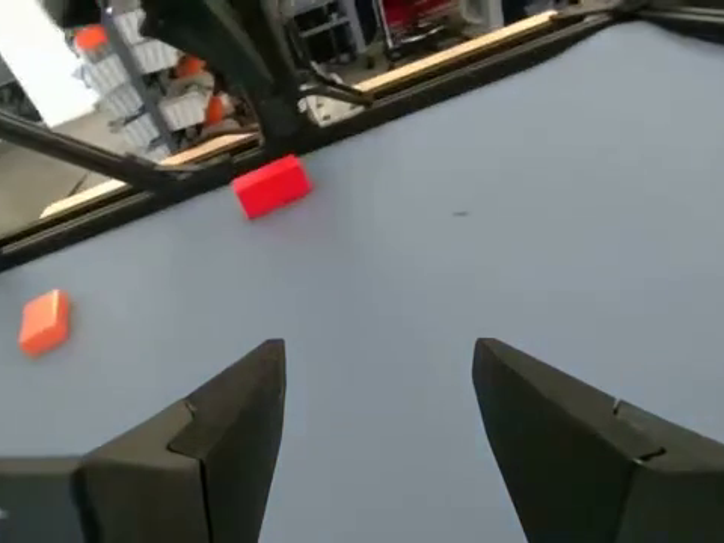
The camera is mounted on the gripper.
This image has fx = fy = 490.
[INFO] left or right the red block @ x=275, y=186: Left
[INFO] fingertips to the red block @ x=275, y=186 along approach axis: 12.2 inches
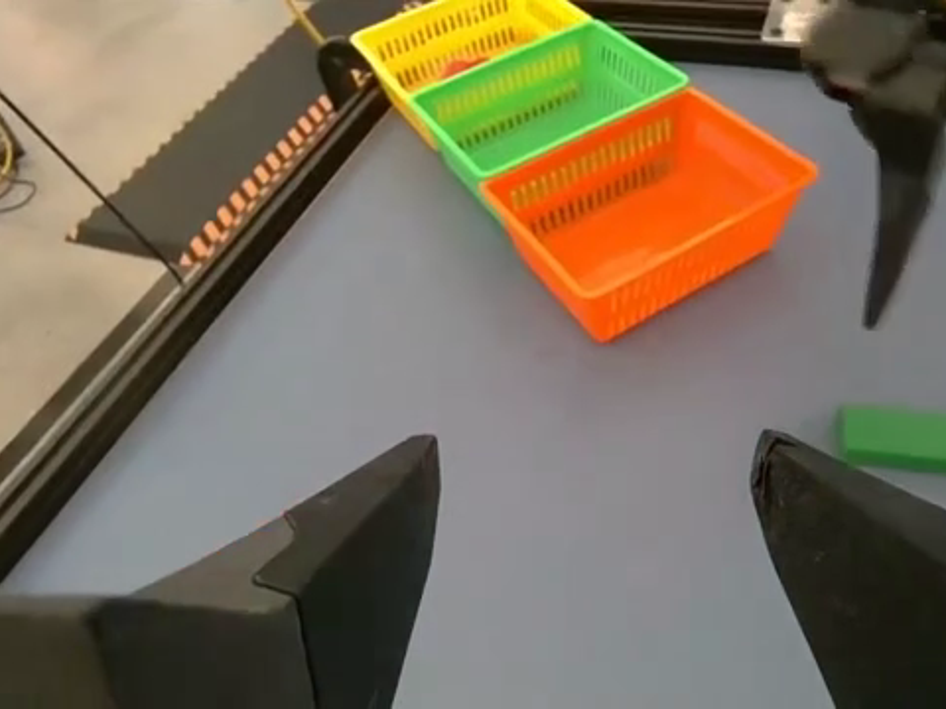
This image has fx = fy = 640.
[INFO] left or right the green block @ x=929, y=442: Right
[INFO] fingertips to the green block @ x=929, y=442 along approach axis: 6.2 inches
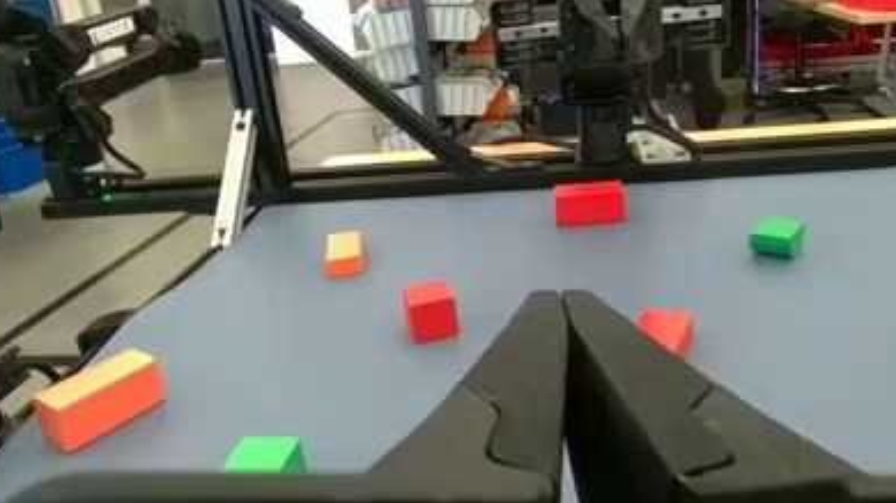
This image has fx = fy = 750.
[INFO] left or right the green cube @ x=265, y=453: Left
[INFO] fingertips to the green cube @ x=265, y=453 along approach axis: 7.1 inches
